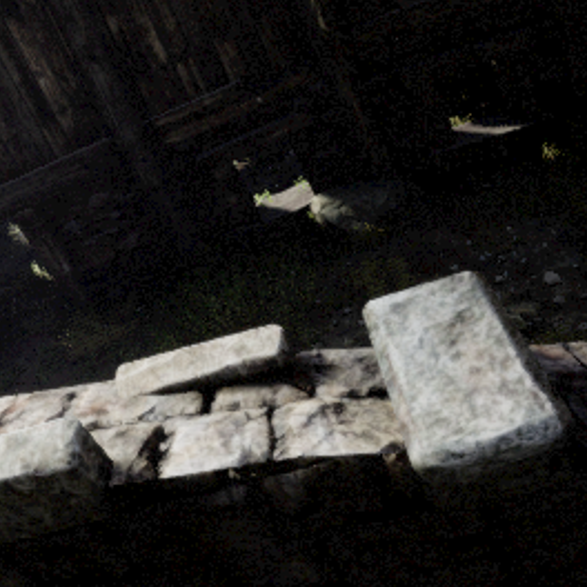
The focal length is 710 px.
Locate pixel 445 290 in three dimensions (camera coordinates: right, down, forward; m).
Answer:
(0.57, -0.02, 2.98)

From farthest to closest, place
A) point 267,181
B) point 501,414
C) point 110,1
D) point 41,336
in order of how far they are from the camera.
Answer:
point 267,181 → point 41,336 → point 110,1 → point 501,414

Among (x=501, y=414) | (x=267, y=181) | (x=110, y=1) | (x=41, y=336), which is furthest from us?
(x=267, y=181)

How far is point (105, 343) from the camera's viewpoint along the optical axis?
8672 millimetres

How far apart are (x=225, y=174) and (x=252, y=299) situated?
1699mm

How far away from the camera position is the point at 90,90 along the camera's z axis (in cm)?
767

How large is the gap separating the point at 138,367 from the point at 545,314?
4.85 metres

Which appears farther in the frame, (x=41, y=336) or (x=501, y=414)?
(x=41, y=336)

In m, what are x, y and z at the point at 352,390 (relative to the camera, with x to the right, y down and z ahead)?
(0.20, 0.36, 2.86)

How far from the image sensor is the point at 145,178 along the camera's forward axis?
829 cm

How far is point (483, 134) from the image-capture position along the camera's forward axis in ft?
29.3

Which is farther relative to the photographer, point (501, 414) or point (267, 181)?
point (267, 181)

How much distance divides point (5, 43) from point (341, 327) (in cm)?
476

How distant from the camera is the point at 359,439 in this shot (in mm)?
2549

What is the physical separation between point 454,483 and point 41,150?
22.8ft

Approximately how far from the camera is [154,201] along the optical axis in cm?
849

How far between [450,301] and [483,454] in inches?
26.6

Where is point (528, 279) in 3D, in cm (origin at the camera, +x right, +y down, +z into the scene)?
(214, -17, 739)

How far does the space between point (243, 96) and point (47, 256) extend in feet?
10.5

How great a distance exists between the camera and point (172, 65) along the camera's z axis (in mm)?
7732

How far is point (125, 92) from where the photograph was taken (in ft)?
25.4

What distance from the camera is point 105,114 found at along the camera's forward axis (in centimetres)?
782
